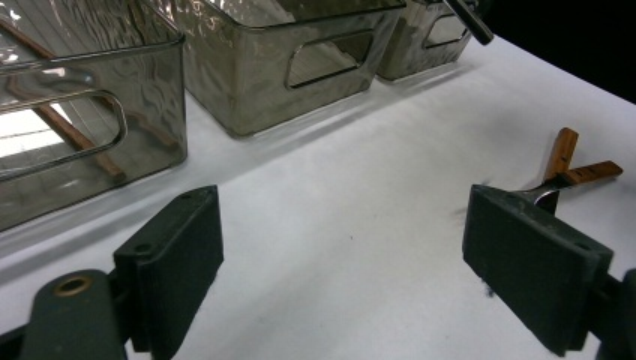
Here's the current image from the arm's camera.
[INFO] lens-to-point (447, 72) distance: 14 inches.
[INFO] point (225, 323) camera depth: 6 inches.
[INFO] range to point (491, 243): 3 inches.
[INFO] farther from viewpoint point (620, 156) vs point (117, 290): Point (620, 156).
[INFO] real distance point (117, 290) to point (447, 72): 15 inches.
